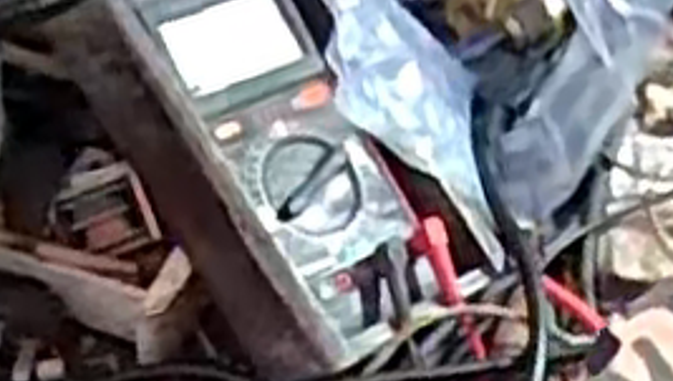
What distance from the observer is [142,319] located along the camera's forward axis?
643 millimetres

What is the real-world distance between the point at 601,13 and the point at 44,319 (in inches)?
11.34

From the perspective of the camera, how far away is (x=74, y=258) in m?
0.647

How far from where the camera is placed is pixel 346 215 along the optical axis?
65.1 cm

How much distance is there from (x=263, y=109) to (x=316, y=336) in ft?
0.337

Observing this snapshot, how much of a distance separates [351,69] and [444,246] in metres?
0.082

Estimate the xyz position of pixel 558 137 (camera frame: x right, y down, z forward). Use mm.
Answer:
(98, -23, 725)

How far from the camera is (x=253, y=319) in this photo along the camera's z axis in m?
0.662

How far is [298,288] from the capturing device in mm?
615

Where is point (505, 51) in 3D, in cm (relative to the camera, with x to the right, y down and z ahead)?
(8.3, -6.8, 80.5)

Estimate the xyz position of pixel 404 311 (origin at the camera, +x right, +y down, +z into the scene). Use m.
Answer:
(0.027, 0.049, 0.638)

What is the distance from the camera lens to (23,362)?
643mm

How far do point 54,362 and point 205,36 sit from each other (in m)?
0.154

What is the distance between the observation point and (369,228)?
65.2 cm

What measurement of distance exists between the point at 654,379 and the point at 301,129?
251 mm

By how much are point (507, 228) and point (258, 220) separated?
12.4 cm

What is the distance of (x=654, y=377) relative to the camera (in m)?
0.446

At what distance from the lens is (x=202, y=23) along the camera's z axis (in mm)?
673
